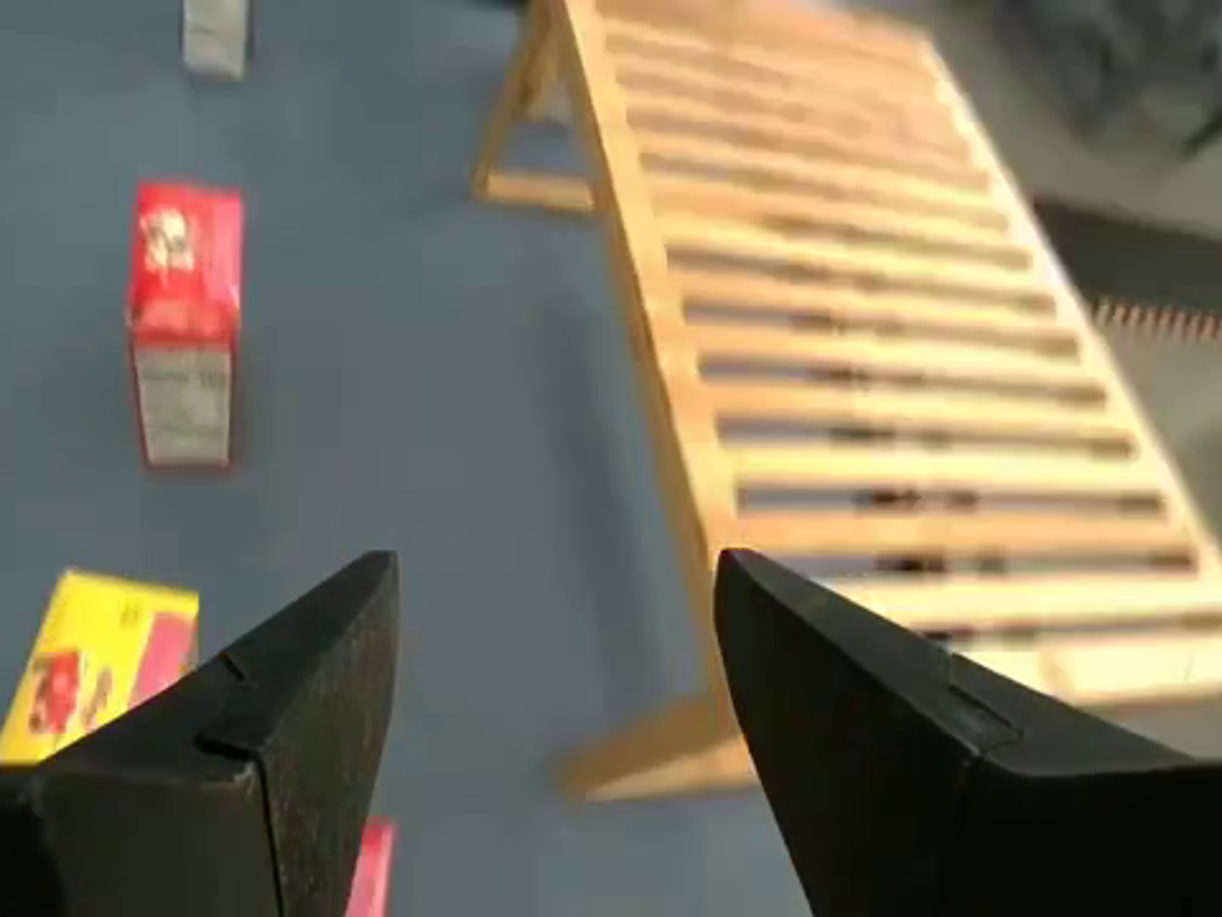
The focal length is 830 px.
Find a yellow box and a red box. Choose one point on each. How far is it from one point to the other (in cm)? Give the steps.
Yellow box: pixel (110, 658), depth: about 23.5 cm
Red box: pixel (189, 217), depth: about 32.2 cm
Gap across the image: about 15.0 cm
Depth gap = 32.2 - 23.5 = 8.7 cm
Total distance = sqrt(gap across the image^2 + depth gap^2) = sqrt(15.0^2 + 8.7^2) = 17.3 cm
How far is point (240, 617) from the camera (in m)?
0.374
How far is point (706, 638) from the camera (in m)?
0.262
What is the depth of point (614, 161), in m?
0.354
